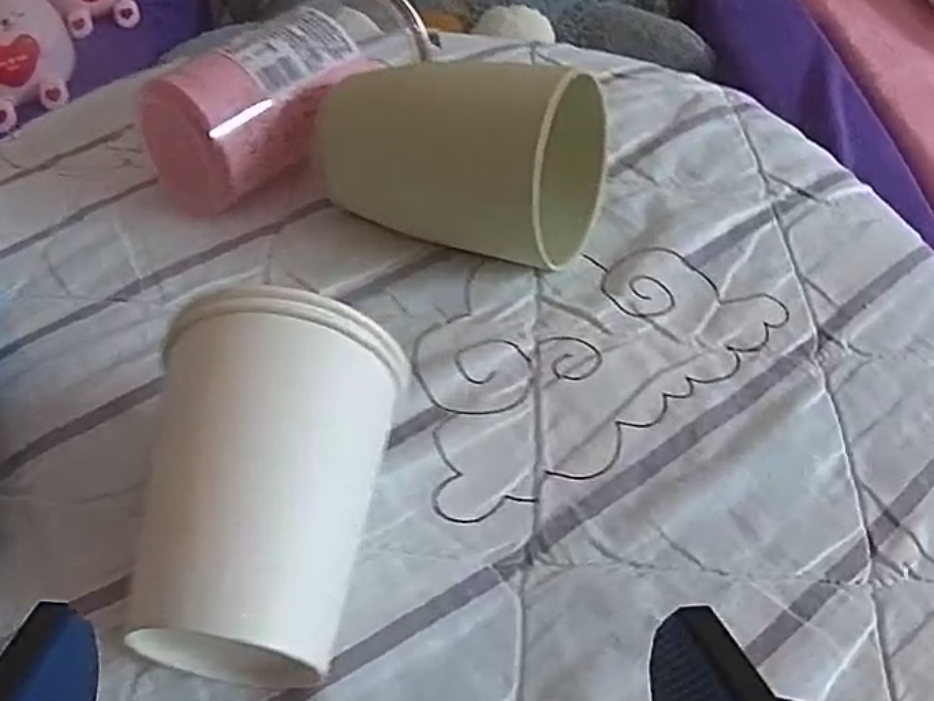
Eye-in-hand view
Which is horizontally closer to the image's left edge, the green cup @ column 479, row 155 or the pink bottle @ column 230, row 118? the pink bottle
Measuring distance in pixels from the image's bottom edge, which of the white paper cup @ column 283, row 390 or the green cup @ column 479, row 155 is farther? the green cup
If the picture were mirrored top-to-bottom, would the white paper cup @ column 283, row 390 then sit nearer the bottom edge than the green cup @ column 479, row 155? no
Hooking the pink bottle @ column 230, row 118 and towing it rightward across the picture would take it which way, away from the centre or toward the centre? toward the centre
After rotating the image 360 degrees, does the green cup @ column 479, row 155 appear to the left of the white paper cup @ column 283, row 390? no
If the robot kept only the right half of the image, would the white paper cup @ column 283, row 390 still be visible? no
